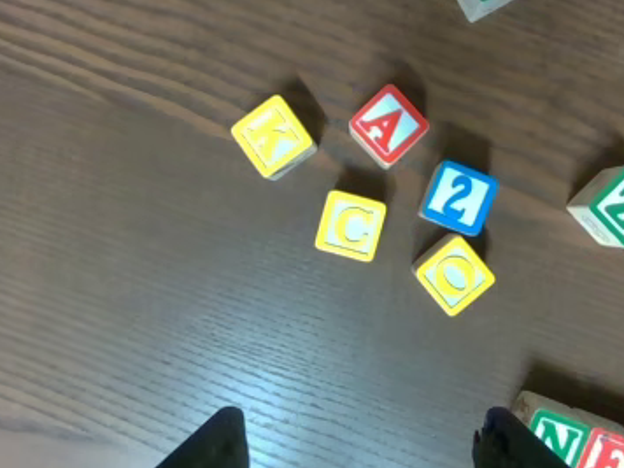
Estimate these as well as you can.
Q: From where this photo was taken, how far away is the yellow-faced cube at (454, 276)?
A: 280 mm
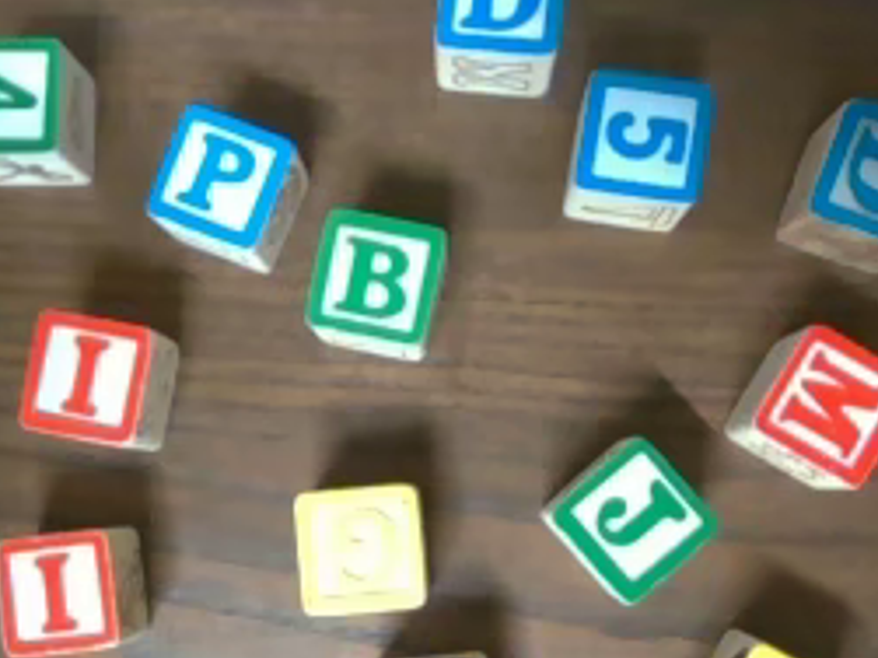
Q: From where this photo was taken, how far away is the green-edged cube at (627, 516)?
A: 273 mm
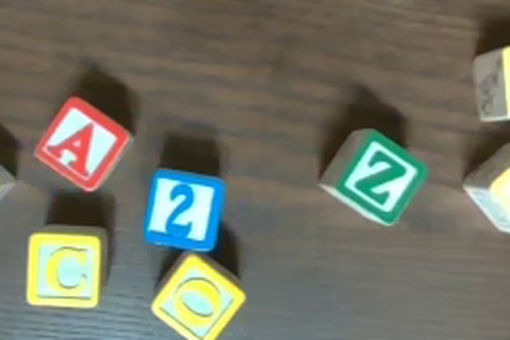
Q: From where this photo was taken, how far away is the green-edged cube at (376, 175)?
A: 277 mm
